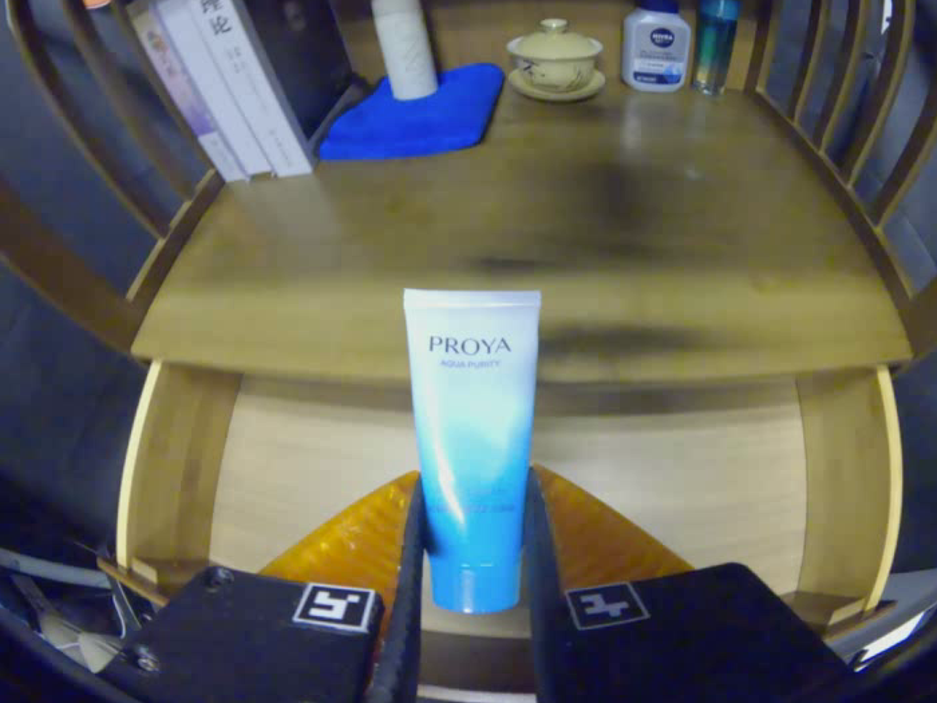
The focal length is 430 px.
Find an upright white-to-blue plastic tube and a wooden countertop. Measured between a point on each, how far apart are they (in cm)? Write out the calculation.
Upright white-to-blue plastic tube: pixel (470, 439), depth ≈ 11.6 cm
Wooden countertop: pixel (550, 259), depth ≈ 24.2 cm
Offset in the image plane ≈ 8.4 cm
Depth offset = 24.2 - 11.6 = 12.6 cm
Distance = √(offset in the image plane² + depth offset²) = √(8.4² + 12.6²) = 15.1 cm
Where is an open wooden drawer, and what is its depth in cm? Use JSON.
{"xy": [176, 473], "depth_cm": 23.1}
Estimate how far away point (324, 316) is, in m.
0.233
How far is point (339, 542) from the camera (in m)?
0.089
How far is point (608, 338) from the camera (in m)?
0.208
